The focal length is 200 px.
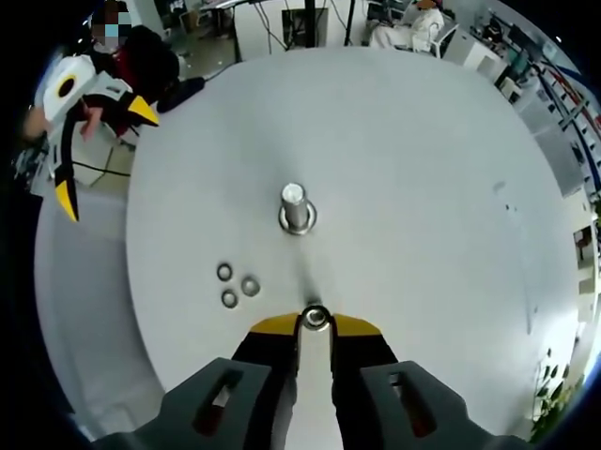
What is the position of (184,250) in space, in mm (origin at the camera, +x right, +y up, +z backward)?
(-140, -24, -196)

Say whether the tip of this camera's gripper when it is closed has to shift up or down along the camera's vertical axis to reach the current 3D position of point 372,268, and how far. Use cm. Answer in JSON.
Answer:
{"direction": "up", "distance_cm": 2.3}

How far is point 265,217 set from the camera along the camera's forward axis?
0.206 meters

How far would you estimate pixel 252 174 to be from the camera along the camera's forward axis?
220mm

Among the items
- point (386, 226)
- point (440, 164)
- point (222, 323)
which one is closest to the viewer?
point (222, 323)

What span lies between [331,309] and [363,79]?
37.5 centimetres

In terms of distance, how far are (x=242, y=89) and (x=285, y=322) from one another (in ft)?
1.158

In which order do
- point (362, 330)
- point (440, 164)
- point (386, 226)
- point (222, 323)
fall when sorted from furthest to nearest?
point (440, 164) → point (386, 226) → point (222, 323) → point (362, 330)

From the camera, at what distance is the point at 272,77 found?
0.277m

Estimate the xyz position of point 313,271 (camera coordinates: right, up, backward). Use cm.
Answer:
(0.6, -4.0, -19.1)

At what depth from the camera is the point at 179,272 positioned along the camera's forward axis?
0.622 feet

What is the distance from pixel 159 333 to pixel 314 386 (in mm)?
191

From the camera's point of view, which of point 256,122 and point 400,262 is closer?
point 400,262

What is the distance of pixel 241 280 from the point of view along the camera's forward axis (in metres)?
0.188

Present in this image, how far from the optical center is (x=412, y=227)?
0.664 ft

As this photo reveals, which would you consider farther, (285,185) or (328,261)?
(285,185)

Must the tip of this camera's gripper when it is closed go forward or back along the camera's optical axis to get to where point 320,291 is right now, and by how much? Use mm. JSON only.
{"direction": "forward", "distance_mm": 60}

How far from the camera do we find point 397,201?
21.1cm

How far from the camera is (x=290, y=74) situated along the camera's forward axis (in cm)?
27.9

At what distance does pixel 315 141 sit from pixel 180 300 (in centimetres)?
24.9

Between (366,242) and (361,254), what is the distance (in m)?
0.014

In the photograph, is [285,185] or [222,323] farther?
[285,185]

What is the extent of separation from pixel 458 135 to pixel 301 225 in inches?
12.76

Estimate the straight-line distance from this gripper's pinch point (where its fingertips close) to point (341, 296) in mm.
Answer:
66

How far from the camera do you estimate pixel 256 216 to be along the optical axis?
8.12 inches

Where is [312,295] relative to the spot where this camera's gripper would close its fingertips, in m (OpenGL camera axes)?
(0.001, -0.001, -0.059)

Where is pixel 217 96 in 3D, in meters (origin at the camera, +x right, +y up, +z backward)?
(-0.159, 0.237, -0.267)
